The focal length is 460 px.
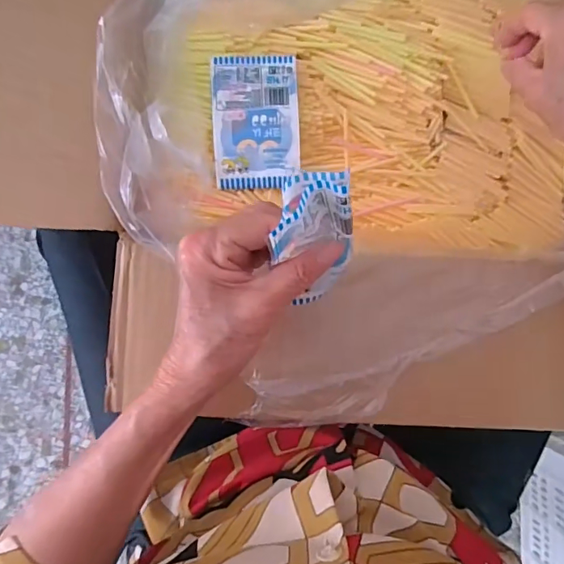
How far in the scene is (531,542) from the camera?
40.14 inches

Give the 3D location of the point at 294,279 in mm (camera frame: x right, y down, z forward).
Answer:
(7, -1, 255)

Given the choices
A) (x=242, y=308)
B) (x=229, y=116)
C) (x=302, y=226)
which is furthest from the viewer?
(x=229, y=116)

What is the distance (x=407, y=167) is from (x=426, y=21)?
123 mm

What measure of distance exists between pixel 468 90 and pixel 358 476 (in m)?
0.332

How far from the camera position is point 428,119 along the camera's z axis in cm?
40.6

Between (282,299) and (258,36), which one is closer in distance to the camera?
(282,299)

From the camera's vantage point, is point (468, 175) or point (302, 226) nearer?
point (302, 226)

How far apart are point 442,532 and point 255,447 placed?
0.173 meters

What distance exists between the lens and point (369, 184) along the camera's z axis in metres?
0.407

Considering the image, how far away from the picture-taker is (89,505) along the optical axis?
270mm

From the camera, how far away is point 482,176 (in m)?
0.411

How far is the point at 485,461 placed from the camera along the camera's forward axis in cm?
49.1

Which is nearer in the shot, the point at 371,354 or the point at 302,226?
the point at 302,226

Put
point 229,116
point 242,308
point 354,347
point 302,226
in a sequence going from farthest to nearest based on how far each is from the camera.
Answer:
point 229,116
point 354,347
point 242,308
point 302,226

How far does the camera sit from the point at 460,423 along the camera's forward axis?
0.415 meters

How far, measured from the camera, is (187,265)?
249 mm

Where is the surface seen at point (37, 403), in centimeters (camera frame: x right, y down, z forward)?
(-54.4, 27.0, 102.7)

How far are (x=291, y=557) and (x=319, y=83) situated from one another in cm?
35.2

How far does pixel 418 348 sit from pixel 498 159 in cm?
20.2

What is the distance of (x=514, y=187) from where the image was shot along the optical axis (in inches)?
16.49

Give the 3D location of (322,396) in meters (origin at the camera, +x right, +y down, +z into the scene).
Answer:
(0.029, 0.083, 0.336)

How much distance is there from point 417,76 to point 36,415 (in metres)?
1.032
